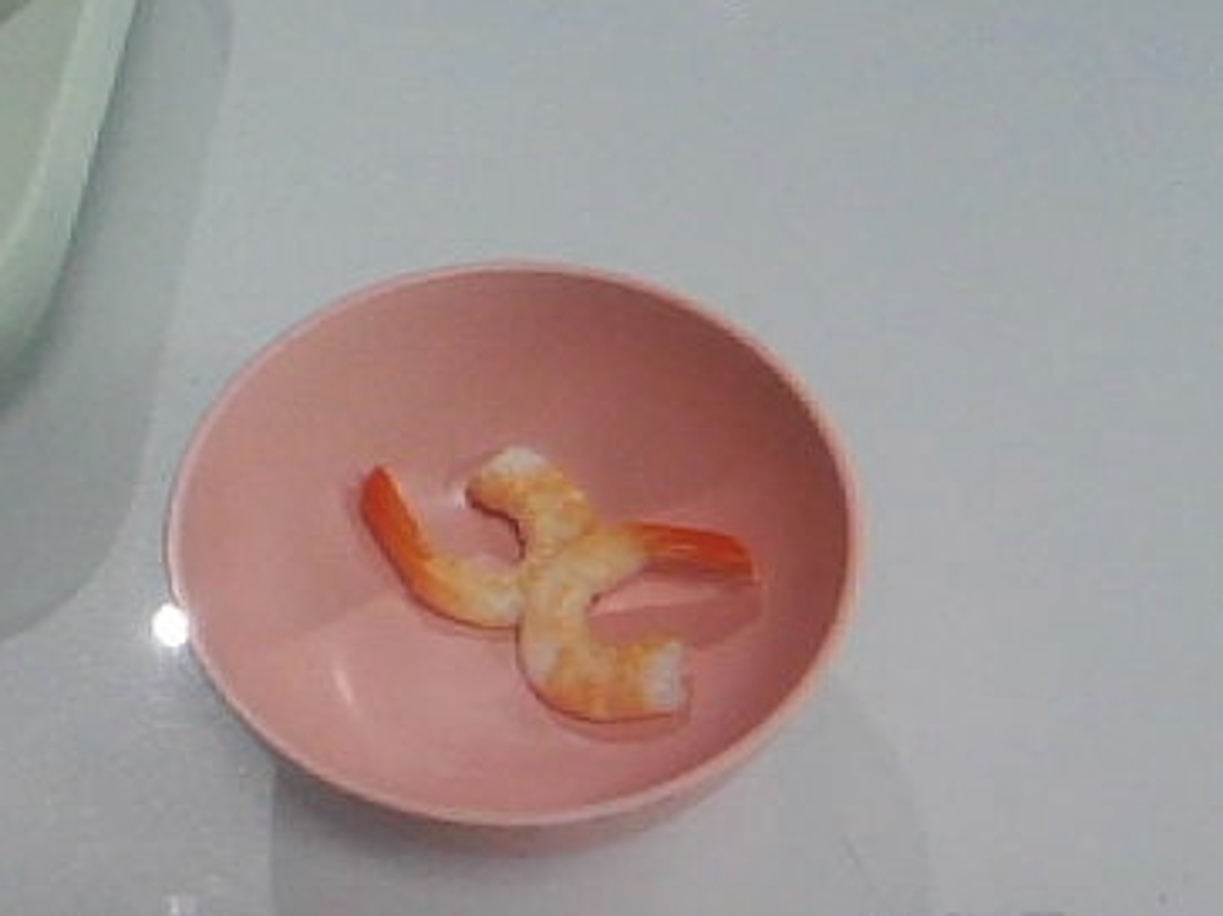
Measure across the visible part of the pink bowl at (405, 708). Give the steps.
Physical size ≈ 13.1 cm
Opposite edges: (170, 545), (857, 545)
Size in the image = 857 - 170 = 687 px
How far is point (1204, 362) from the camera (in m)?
0.414
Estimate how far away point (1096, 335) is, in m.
0.420
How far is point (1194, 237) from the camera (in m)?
0.438
